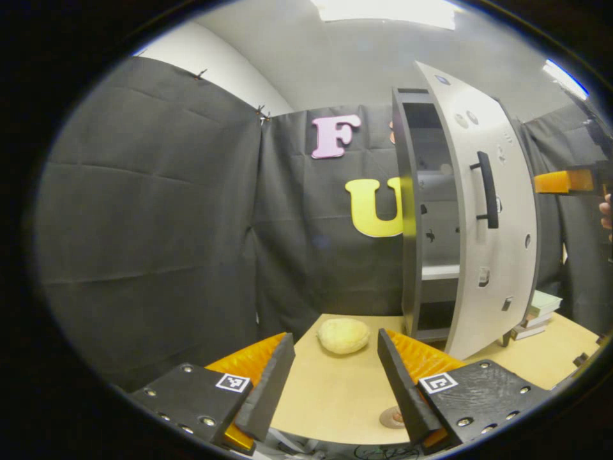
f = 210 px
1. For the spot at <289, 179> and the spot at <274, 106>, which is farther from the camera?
I'd go with the spot at <274, 106>.
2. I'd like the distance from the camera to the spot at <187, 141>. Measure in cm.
That's 78.2 cm.
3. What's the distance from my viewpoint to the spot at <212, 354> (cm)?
Looks like 73.1 cm.
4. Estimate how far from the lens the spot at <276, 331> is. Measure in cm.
I'd say 109.0 cm.
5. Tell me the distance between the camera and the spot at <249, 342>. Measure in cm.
The spot at <249, 342> sits about 94.0 cm away.
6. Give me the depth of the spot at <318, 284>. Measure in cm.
That's 105.5 cm.
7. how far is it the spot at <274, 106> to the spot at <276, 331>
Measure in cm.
274.3 cm
